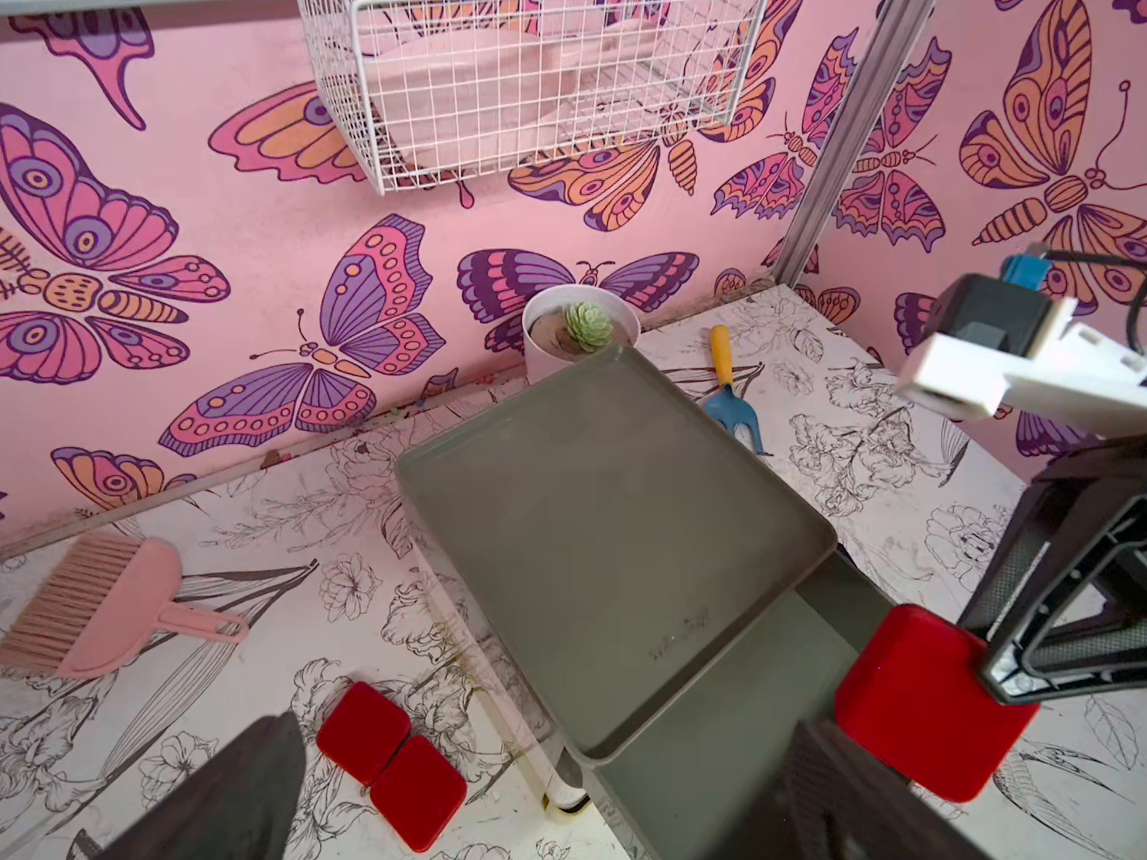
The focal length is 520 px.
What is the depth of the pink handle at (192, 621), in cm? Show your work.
Actual size ≈ 8.2 cm
Opposite edges: (159, 614), (247, 633)
Size in the image = √((247 − 159)² + (633 − 614)²) = 90 px
Distance = focal length × actual size / size in the image = 520 × 8.2 / 90 = 47.4 cm
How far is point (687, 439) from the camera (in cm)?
34.8
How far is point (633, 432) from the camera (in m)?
0.349
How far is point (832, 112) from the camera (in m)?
0.687
